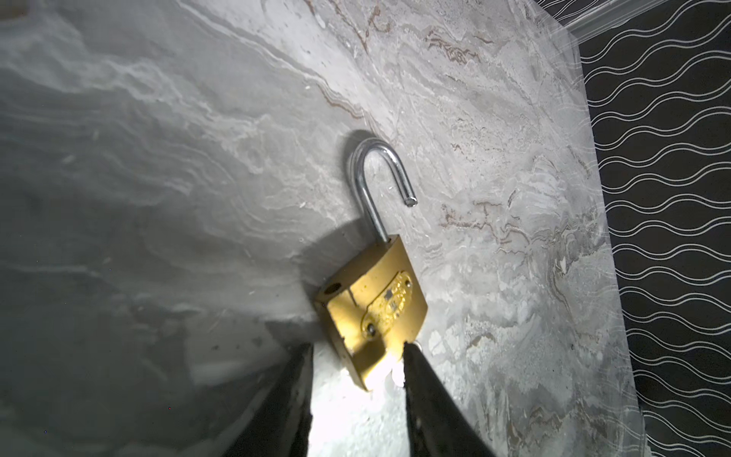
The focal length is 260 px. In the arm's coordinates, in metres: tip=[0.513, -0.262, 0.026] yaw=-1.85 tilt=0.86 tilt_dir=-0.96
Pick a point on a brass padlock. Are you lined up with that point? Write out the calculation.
Brass padlock: pixel (369, 302)
Going straight down, the gripper lands at: (354, 359)
Error right in the picture ≈ 0.005 m
Error up in the picture ≈ 0.020 m
Picture right, in the arm's axes = (cos(yaw), sin(yaw)) = (cos(-1.85), sin(-1.85)) = (-0.276, -0.961)
Picture up, in the arm's axes = (-sin(yaw), cos(yaw)) = (0.961, -0.276)
Move = error right × picture right + error up × picture up = 0.005 × (-0.276, -0.961) + 0.020 × (0.961, -0.276) = (0.018, -0.010) m
Goal = tip + move = (0.513, -0.262) + (0.018, -0.010) = (0.531, -0.272) m
Distance to move = √(0.018² + (-0.010)²) = 0.021 m
Lined up (within 0.02 m)? 0.021 ≥ 0.02, so no
